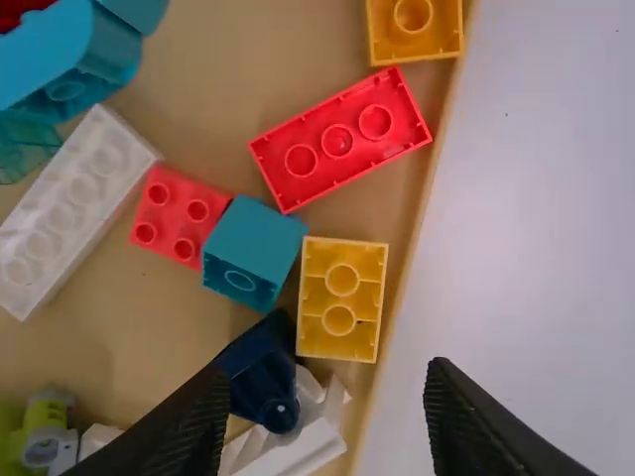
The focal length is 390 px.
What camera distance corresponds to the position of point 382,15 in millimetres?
134

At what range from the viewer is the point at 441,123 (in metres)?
0.153

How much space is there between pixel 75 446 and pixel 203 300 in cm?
8.1

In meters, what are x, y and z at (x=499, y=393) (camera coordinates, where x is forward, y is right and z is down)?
(0.181, 0.082, 0.071)

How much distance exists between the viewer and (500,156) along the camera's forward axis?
162 mm

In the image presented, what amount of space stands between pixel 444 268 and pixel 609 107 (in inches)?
3.65

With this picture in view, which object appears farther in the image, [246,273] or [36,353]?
[36,353]

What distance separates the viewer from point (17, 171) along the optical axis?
16.4 cm

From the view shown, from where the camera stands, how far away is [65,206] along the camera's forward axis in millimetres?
161

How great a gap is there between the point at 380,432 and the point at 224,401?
12.1 centimetres

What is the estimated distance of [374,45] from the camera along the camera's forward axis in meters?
0.135

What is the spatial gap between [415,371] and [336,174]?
10.0 centimetres

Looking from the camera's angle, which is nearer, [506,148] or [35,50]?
[35,50]

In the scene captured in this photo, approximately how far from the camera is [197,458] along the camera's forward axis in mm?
78

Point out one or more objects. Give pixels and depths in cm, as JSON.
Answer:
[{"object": "yellow block", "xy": [339, 299], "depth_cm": 15.2}, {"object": "teal block", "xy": [254, 254], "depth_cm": 14.3}, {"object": "small red block", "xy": [181, 216], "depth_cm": 15.0}, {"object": "long red block", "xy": [340, 138], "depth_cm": 15.2}, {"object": "long white block", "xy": [71, 210], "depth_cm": 16.1}]

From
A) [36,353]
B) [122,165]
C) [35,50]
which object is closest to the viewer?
[35,50]

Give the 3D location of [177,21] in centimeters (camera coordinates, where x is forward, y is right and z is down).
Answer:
(15.8, -6.1, -9.1)

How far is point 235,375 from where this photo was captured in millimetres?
145
